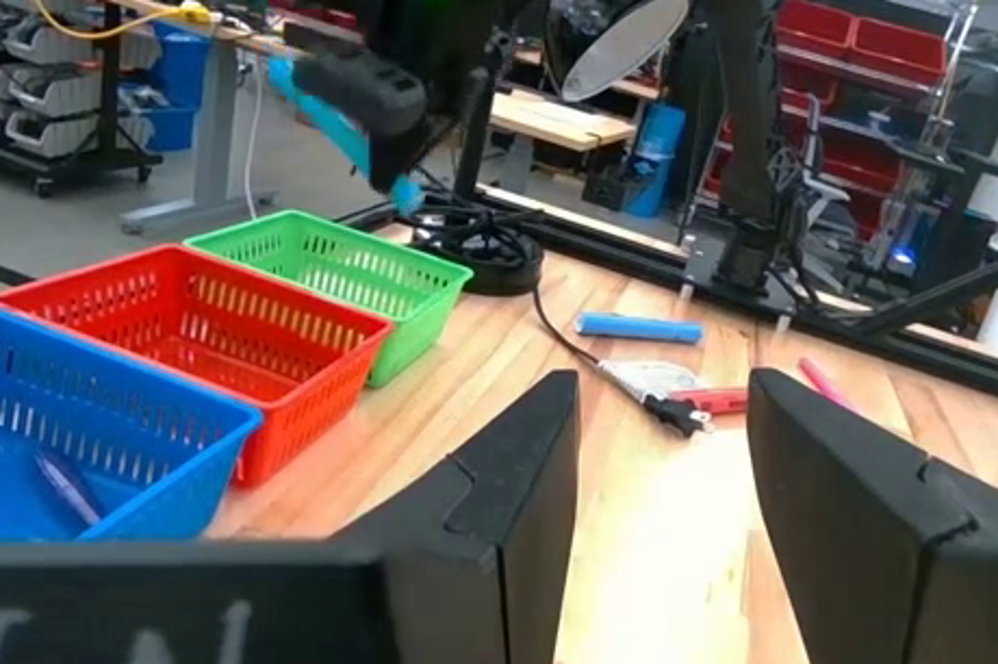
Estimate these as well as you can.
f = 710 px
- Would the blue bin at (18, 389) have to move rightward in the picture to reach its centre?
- yes
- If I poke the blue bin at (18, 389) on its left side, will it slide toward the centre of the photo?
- yes
